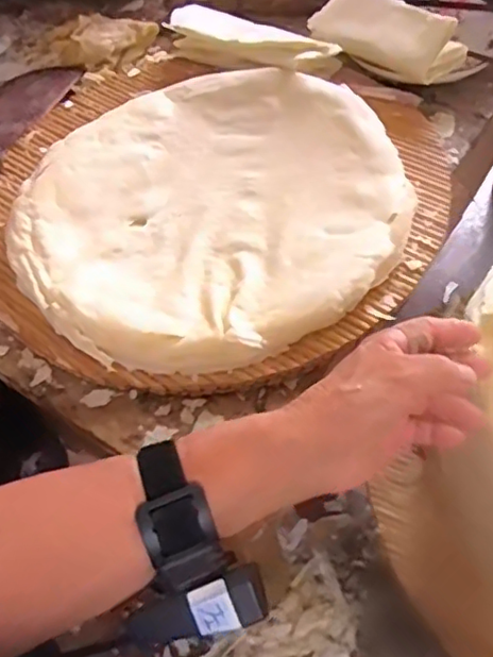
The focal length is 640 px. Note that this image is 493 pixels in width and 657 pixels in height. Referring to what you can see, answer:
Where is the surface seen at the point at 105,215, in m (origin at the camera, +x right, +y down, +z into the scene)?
(-0.122, -0.099, 0.560)

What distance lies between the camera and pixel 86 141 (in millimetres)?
600

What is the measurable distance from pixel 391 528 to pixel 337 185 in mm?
308

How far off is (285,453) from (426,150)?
0.368 metres

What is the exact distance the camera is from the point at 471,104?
2.063 ft

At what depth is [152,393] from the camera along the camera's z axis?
476 millimetres

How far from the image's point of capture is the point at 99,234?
21.53 inches

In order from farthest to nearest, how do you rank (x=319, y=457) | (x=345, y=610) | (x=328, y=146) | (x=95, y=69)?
(x=345, y=610) > (x=95, y=69) > (x=328, y=146) > (x=319, y=457)

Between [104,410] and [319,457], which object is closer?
[319,457]

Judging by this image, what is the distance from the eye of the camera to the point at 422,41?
591 millimetres

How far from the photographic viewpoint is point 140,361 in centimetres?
47.2

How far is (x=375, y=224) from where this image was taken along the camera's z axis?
504 millimetres

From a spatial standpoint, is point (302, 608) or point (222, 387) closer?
point (222, 387)

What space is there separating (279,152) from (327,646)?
0.580 metres

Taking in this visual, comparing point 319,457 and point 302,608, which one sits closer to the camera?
point 319,457

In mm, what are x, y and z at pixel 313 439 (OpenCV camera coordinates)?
(36, 58, 342)

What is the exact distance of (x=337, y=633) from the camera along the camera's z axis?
0.795 m

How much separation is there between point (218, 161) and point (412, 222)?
19.1 centimetres

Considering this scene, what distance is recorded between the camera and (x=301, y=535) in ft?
2.796

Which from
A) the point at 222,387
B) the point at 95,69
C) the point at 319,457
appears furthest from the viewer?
the point at 95,69

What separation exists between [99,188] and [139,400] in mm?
207

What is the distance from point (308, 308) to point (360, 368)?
11.6 centimetres

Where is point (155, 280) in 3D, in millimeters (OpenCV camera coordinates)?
(-71, -39, 506)
